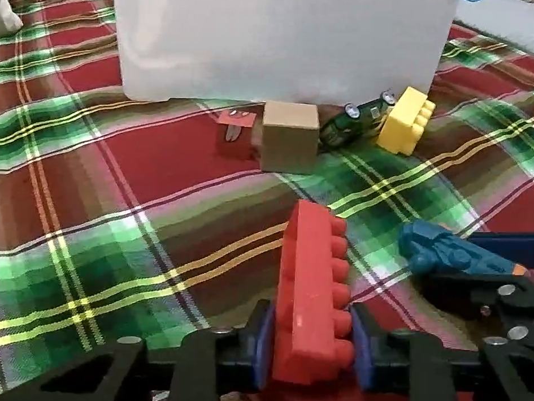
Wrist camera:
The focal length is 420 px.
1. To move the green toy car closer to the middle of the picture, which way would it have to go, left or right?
Left.
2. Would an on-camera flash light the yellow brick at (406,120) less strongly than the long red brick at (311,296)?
Yes.
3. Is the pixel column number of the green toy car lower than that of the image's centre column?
No.
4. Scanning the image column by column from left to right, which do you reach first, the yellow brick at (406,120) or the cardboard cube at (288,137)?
The cardboard cube.
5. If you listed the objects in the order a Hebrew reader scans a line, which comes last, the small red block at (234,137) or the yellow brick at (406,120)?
The small red block.
